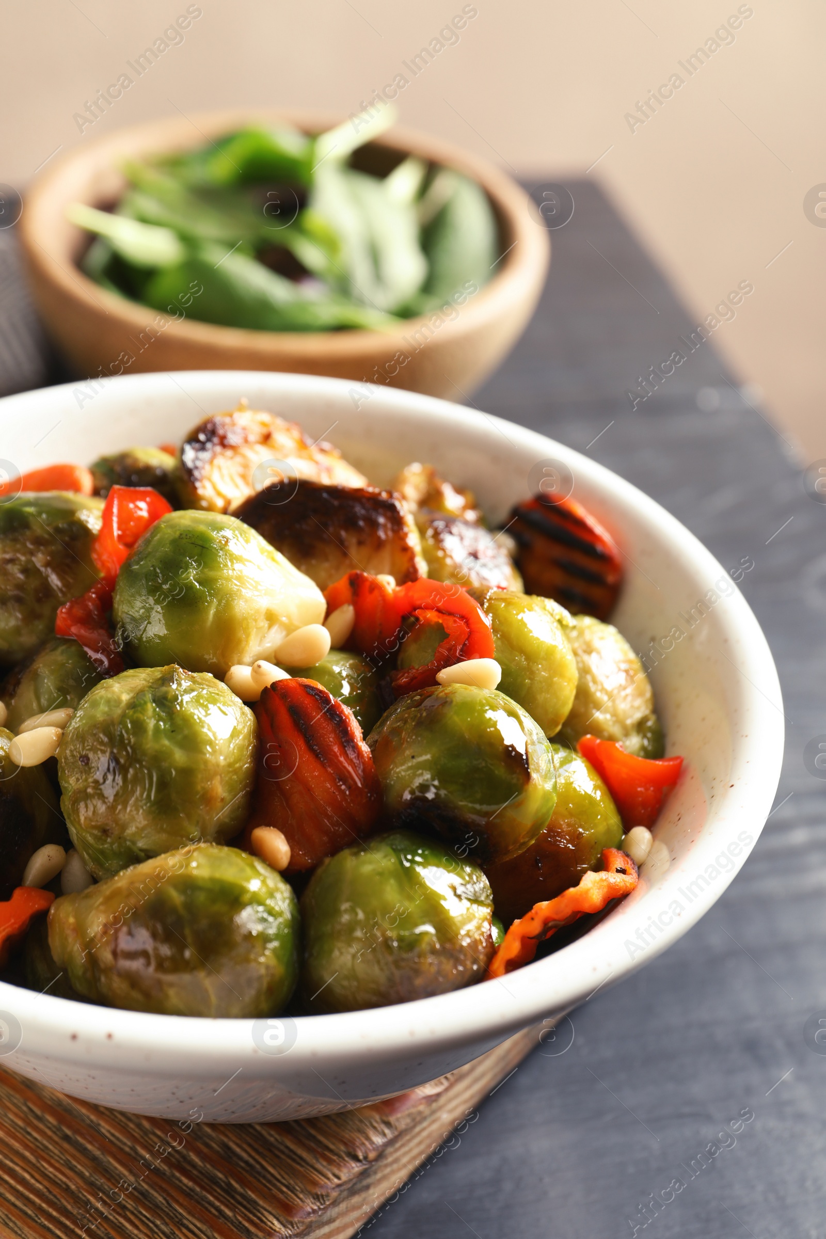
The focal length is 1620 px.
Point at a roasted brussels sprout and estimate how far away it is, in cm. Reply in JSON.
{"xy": [182, 936], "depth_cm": 23.9}
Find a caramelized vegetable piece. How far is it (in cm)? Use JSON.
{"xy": [312, 772], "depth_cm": 25.5}
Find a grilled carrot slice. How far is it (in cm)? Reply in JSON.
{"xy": [566, 555], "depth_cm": 30.9}
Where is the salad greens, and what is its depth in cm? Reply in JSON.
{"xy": [290, 234], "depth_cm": 42.9}
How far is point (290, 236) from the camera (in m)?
0.427
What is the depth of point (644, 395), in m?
0.451
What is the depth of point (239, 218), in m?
0.435
